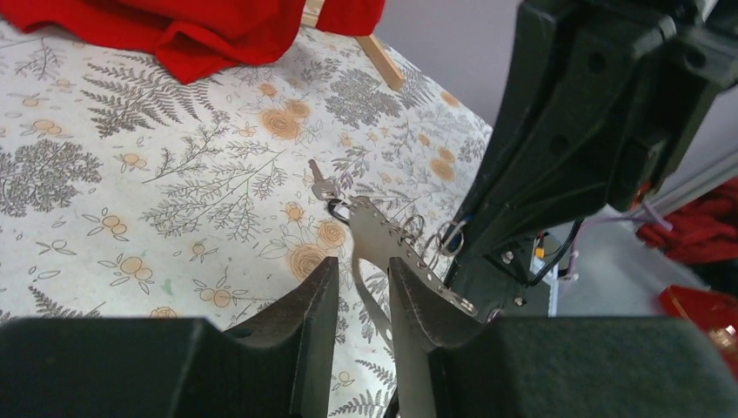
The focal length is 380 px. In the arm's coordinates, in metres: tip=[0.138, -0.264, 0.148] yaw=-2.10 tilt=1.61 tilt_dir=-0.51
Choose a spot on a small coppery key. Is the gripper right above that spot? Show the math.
Small coppery key: at (324, 187)
Where the gripper would land: (268, 374)
Offset right in the image ≈ 0.021 m
Offset up in the image ≈ 0.184 m
Image right, in the arm's axes = (cos(yaw), sin(yaw)) = (cos(-2.10), sin(-2.10)) = (-0.505, -0.863)
Image up, in the arm's axes = (-sin(yaw), cos(yaw)) = (0.863, -0.505)
Move = offset right · image right + offset up · image up = 0.021 · (-0.505, -0.863) + 0.184 · (0.863, -0.505) = (0.148, -0.111) m
New position = tip + move = (0.138, -0.264) + (0.148, -0.111) = (0.286, -0.375) m
Distance to move = √(0.148² + (-0.111)²) = 0.185 m
Lined up (within 0.02 m)? 0.185 ≥ 0.02, so no
